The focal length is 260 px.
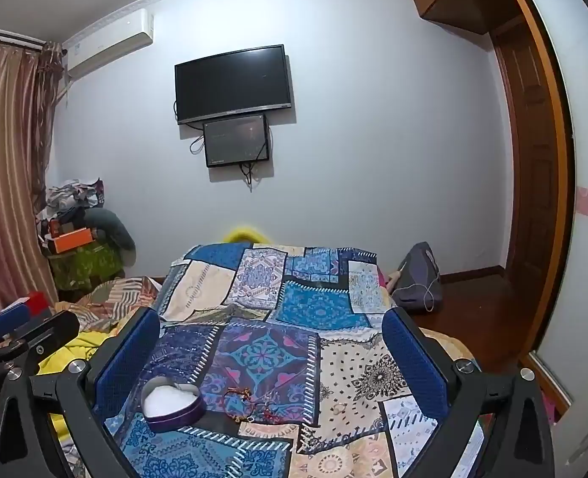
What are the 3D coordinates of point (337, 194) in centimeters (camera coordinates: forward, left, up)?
(161.5, -27.6, 27.7)

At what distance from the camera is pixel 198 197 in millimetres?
1624

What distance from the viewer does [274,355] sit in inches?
17.38

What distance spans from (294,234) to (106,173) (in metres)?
1.49

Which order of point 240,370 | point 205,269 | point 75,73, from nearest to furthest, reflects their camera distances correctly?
point 240,370 → point 205,269 → point 75,73

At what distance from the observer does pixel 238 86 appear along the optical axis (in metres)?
1.37

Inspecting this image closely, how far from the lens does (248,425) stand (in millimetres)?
304

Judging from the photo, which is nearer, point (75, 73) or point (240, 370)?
point (240, 370)

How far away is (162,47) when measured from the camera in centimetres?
132.6

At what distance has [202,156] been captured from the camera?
1554 millimetres

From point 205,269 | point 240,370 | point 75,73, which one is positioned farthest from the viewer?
point 75,73

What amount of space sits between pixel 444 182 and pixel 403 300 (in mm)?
861

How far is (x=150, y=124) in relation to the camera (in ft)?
4.87

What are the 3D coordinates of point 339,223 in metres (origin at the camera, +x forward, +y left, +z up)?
(1.667, -0.292, 0.100)

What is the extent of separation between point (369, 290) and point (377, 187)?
94.1 cm

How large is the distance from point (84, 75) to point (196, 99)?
125.5cm

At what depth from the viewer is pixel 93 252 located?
54.20 inches

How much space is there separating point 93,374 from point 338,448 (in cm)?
32.0

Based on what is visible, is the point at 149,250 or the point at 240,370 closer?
the point at 240,370

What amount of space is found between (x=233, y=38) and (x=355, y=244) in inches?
64.01

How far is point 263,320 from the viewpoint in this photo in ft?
1.93

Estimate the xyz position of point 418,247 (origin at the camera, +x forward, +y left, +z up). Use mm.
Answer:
(1609, -831, -60)

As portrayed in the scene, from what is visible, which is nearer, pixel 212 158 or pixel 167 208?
pixel 212 158
